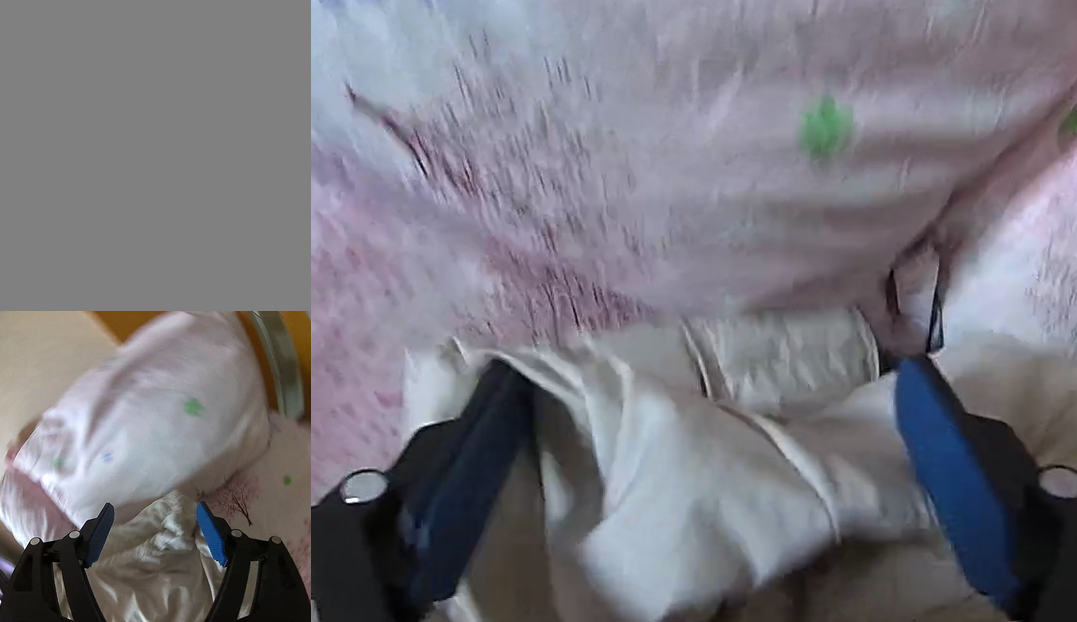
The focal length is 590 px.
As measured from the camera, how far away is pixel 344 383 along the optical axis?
7.87 inches

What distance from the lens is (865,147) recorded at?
8.66 inches

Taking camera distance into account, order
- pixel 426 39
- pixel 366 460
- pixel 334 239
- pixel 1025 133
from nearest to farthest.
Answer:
pixel 426 39 → pixel 366 460 → pixel 334 239 → pixel 1025 133

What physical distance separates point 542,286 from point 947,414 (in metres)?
0.196

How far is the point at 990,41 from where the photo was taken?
0.656 ft

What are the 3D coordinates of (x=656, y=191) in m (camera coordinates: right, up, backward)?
(-0.014, 0.044, -0.215)

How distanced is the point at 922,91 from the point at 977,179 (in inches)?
4.12

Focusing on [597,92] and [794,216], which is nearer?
[597,92]

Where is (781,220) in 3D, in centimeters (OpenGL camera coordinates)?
(3.5, 3.6, -23.2)

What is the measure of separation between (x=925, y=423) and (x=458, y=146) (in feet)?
0.588

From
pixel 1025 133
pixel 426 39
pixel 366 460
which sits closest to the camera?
pixel 426 39

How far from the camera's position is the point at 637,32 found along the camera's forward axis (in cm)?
17.8

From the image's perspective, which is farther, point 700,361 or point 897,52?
point 700,361

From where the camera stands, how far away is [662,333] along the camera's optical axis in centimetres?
24.8

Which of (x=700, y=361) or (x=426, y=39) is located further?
(x=700, y=361)

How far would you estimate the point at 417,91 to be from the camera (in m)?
0.184

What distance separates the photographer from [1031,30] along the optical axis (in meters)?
0.200

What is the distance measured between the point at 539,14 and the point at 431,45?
41mm

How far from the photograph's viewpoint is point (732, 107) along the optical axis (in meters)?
0.198

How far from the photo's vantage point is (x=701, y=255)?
236mm

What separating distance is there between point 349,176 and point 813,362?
0.224 m

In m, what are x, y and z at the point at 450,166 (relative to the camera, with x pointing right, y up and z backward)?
(-0.092, 0.052, -0.205)

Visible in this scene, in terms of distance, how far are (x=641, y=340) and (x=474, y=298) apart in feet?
0.242
